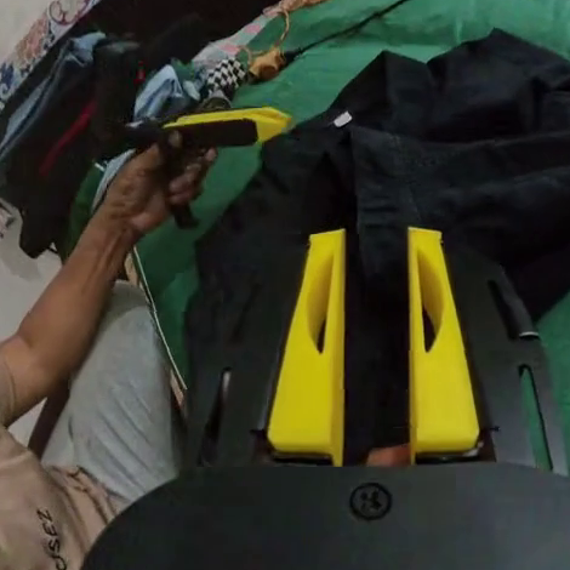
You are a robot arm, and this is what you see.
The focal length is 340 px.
<question>Compute the depth of the surface at [554, 51] in camera coordinates. I need it in millimetres.</question>
<answer>243</answer>
<question>How far off is the surface at [160, 215] from whoever took this picture? I need it in millimetres.</question>
<answer>347</answer>
<question>Camera distance of the surface at [294, 377]? I need it in millimetres.</question>
<answer>76</answer>
<question>In the actual world, the surface at [160, 215] is how far from the surface at [326, 52]? I need it in millimetres.</question>
<answer>461</answer>
<question>Please tell me the depth of the surface at [130, 292] as seen from the camera. I need it in millimetres.</question>
<answer>518</answer>
